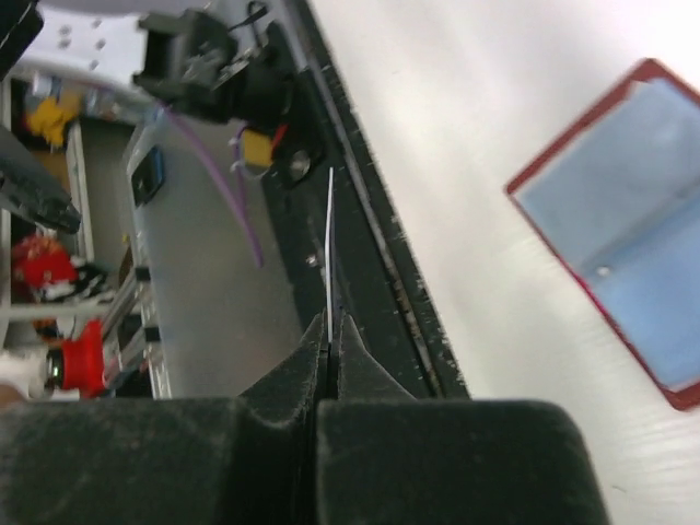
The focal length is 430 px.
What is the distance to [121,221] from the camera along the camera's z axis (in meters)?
2.265

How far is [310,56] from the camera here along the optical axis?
1.469ft

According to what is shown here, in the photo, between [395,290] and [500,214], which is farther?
[395,290]

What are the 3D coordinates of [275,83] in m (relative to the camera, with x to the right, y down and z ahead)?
(-0.080, -0.185, 0.436)

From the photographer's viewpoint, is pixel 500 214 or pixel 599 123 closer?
pixel 599 123

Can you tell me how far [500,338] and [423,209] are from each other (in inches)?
4.48

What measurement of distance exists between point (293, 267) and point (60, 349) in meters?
0.734

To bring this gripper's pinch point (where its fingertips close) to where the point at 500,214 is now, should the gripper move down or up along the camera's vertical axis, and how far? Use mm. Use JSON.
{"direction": "up", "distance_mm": 54}

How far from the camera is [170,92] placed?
14.37 inches

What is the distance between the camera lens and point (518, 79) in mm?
282

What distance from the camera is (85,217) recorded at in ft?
6.760

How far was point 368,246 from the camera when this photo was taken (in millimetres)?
384

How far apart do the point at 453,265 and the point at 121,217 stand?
2369 millimetres

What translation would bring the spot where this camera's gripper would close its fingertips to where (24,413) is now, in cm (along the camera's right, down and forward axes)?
(-2.0, -0.8, -11.5)

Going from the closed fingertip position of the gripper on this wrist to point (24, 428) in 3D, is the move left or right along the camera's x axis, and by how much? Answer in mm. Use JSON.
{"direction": "left", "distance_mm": 20}

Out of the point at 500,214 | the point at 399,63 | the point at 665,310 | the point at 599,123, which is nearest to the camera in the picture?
the point at 665,310

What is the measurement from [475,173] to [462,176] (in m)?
0.011

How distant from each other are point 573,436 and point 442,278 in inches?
11.57

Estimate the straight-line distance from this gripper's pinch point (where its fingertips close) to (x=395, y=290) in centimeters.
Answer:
21.8

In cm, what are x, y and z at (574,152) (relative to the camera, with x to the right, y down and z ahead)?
(13.0, -6.6, 24.9)

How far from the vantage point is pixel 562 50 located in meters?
0.262

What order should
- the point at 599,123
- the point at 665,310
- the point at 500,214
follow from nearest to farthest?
the point at 665,310 → the point at 599,123 → the point at 500,214

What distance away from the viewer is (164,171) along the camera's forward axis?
73.8 cm

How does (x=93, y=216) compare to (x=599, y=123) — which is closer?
(x=599, y=123)

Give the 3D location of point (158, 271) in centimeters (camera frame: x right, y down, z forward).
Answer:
(-34.3, 1.2, 75.2)

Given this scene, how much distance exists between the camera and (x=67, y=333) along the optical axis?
2028 millimetres

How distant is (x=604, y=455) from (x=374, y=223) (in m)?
0.236
